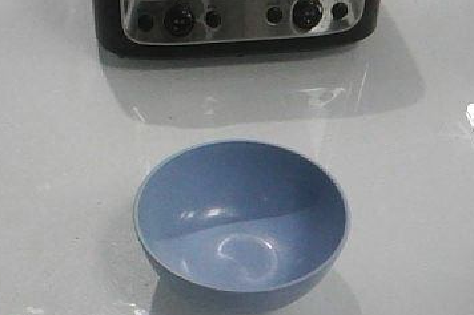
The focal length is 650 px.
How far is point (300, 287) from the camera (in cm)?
37.0
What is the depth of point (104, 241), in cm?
46.7
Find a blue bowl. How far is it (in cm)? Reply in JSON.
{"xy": [241, 222], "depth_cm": 46.3}
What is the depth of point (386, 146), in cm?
53.1
